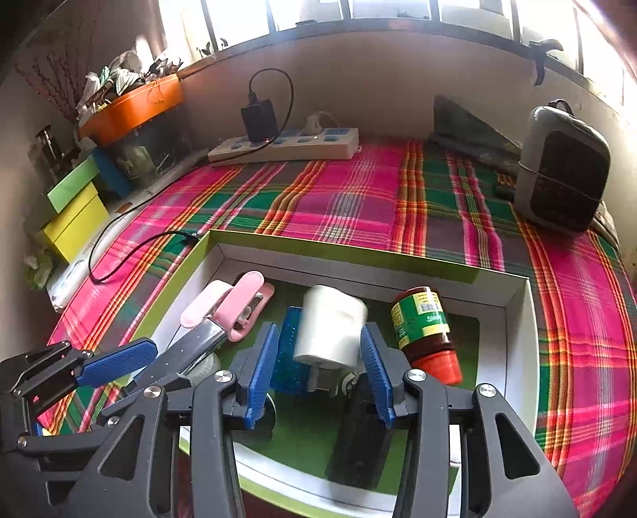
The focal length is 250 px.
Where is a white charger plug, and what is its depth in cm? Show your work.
Pixel: (332, 327)
Edges: (321, 389), (337, 289)
Apparent size = sqrt((337 - 321)**2 + (389 - 289)**2) = 101 px
Actual size ~ 5.6 cm
Depth = focal length * actual size / apparent size = 250 * 5.6 / 101 = 13.9 cm
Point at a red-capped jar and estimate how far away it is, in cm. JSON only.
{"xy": [424, 330], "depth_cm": 11.1}
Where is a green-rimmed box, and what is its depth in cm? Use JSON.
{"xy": [357, 256], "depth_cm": 15.3}
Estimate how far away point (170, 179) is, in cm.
40.9
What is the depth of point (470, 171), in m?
0.267
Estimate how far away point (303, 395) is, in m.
0.128
